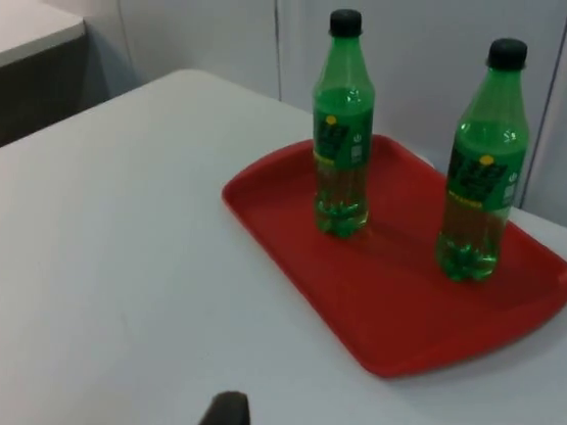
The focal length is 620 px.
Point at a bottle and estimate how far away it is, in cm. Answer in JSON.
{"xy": [490, 142], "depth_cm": 53.8}
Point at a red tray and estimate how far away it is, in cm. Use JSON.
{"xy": [407, 321], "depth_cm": 60.5}
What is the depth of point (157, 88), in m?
1.03
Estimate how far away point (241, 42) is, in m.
0.97
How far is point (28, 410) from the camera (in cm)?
55.3
